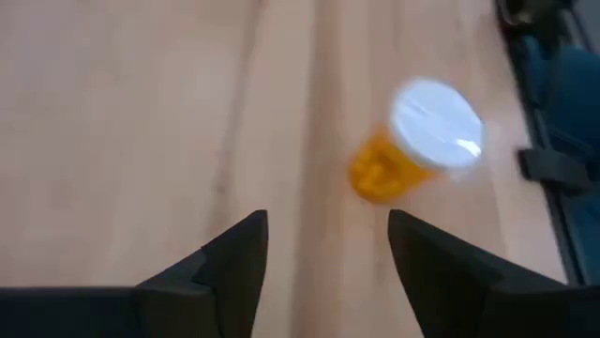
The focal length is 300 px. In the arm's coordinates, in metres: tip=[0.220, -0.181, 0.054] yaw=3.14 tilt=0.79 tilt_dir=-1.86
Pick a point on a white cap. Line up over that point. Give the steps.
White cap: at (436, 126)
Where the gripper would land: (289, 251)
Offset right in the image: about 0.052 m
Offset up in the image: about 0.048 m
Image right, in the arm's axes = (cos(yaw), sin(yaw)) = (cos(3.14), sin(3.14)) = (-1.000, 0.002)
Image up, in the arm's axes = (-sin(yaw), cos(yaw)) = (-0.002, -1.000)
Move = offset right * image right + offset up * image up = 0.052 * (-1.000, 0.002) + 0.048 * (-0.002, -1.000) = (-0.052, -0.048) m
Goal = tip + move = (0.220, -0.181) + (-0.052, -0.048) = (0.168, -0.229) m
Distance to move = sqrt((-0.052)^2 + (-0.048)^2) = 0.071 m
Lined up before the move (within 0.02 m)? 0.071 >= 0.02, so no
